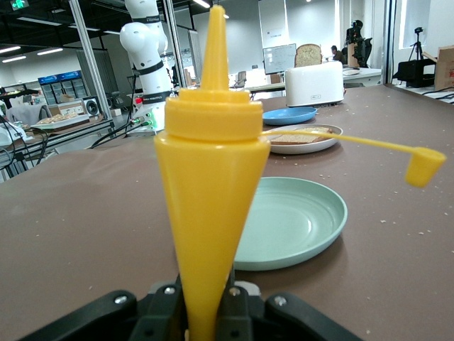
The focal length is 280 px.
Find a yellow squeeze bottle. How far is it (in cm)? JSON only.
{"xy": [213, 149], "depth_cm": 8.6}
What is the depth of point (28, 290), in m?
0.29
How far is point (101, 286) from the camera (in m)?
0.28
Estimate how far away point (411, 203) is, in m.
0.35
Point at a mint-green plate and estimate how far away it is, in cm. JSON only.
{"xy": [296, 217], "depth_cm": 34.6}
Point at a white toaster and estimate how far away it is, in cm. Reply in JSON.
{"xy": [314, 84], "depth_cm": 108.7}
